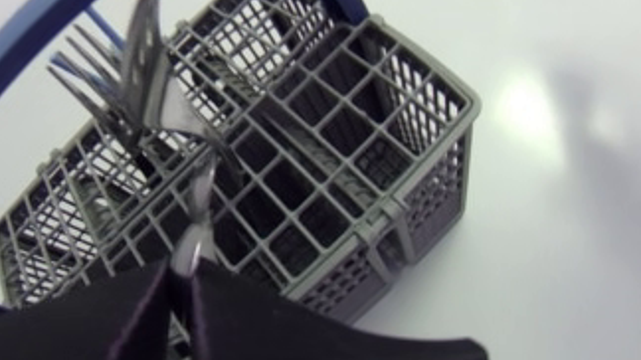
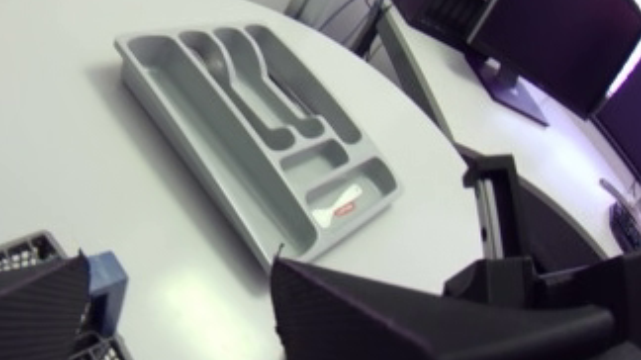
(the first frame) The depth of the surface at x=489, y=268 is 25 centimeters.
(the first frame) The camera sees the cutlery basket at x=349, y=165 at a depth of 17 centimeters.
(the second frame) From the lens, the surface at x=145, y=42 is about 53 centimeters away.
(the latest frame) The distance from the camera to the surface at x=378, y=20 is 138 centimeters.
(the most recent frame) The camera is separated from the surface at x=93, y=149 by 45 centimeters.
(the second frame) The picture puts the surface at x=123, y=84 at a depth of 53 centimeters.
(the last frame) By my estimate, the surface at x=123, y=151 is 47 centimeters from the camera.
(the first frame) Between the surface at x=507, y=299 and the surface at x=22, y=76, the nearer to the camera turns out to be the surface at x=507, y=299.
